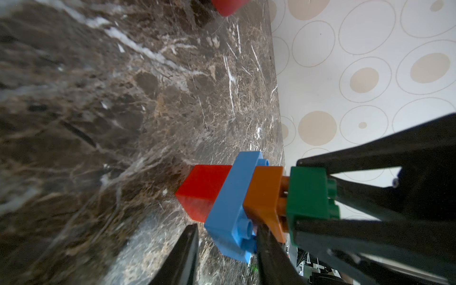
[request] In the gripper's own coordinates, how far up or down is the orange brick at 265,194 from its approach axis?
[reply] up: 20 millimeters
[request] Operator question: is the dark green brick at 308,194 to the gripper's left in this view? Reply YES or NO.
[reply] NO
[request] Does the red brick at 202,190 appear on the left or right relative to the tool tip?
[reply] left
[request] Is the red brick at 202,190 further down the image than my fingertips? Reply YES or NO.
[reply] NO
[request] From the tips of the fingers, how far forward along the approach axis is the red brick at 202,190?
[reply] 26 millimeters
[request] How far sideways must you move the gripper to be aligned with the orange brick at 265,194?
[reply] right: 23 millimeters
